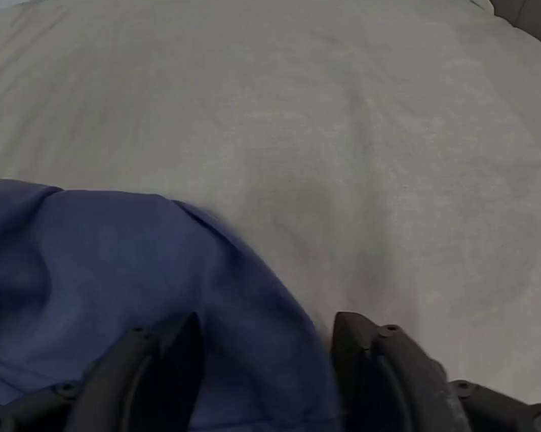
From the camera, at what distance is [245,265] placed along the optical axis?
0.12 meters

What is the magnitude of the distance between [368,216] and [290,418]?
3.85 inches

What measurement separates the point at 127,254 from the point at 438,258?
5.59 inches

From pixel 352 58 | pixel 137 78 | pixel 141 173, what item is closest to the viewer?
pixel 141 173

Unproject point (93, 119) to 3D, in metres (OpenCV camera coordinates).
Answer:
(-0.125, -0.066, 0.170)

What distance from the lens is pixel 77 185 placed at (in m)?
0.14

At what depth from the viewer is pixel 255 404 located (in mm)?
98

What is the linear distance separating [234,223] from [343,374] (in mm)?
81

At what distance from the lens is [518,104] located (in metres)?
0.20

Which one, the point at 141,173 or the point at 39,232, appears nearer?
the point at 39,232

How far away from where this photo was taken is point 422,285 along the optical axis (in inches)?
4.69

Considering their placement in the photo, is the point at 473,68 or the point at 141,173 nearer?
the point at 141,173

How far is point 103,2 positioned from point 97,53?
0.772ft

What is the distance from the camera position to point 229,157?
154 mm

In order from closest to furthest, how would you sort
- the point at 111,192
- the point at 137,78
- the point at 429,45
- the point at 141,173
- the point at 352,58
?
the point at 111,192 < the point at 141,173 < the point at 137,78 < the point at 352,58 < the point at 429,45

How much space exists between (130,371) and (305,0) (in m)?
0.42

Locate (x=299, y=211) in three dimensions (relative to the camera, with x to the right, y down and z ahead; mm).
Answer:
(14, -2, 138)

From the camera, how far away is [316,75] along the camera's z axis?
200 mm

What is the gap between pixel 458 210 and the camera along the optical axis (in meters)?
0.14

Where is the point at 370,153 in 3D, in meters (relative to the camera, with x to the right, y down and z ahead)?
(0.059, -0.036, 0.159)

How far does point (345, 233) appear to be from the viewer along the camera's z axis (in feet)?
0.43
